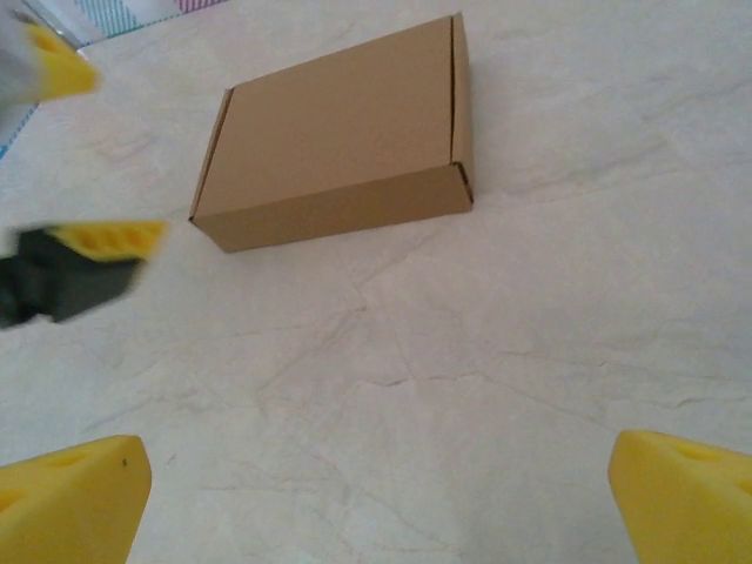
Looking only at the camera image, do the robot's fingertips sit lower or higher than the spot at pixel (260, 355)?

lower

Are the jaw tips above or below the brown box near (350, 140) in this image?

below

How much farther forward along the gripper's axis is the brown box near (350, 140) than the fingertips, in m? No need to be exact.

0.25 metres

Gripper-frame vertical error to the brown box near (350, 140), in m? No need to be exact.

up: 0.02 metres

